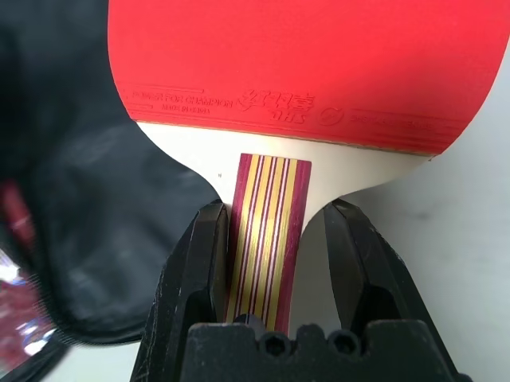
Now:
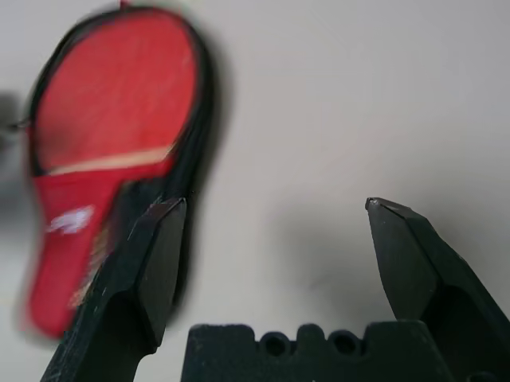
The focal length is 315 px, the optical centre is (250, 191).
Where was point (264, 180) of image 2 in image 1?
hidden
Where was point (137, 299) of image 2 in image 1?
on the gripper
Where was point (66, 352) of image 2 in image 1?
on the gripper
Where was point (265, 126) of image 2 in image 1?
hidden
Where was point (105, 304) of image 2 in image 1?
on the gripper
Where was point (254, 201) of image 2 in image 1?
hidden
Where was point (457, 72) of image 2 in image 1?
out of view
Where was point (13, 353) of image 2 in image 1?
out of view
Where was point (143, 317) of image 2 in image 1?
on the gripper
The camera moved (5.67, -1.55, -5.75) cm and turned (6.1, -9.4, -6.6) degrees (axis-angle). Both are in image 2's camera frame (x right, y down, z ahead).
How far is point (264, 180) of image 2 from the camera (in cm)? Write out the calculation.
Same point in image 1: hidden, so can't triangulate
Depth by eye ≈ 23.4 cm
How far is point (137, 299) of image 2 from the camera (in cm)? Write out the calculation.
Same point in image 1: it moves with the camera, so can't triangulate
Depth by eye ≈ 7.6 cm
